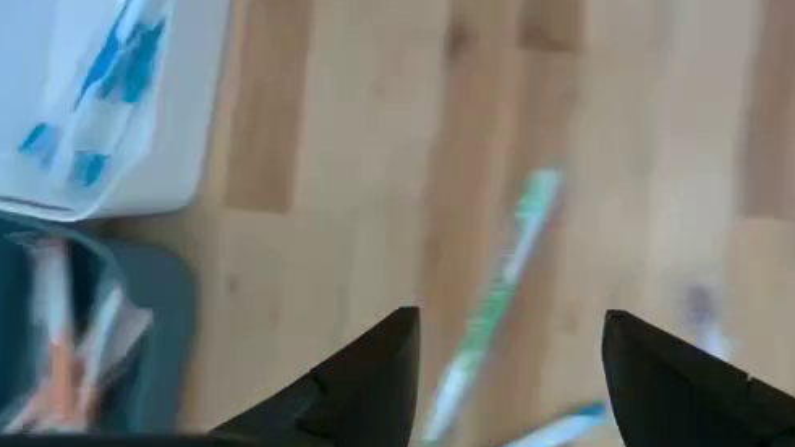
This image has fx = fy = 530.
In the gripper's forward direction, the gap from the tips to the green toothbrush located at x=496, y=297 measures 18.4 centimeters.
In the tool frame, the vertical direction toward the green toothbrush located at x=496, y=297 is down.
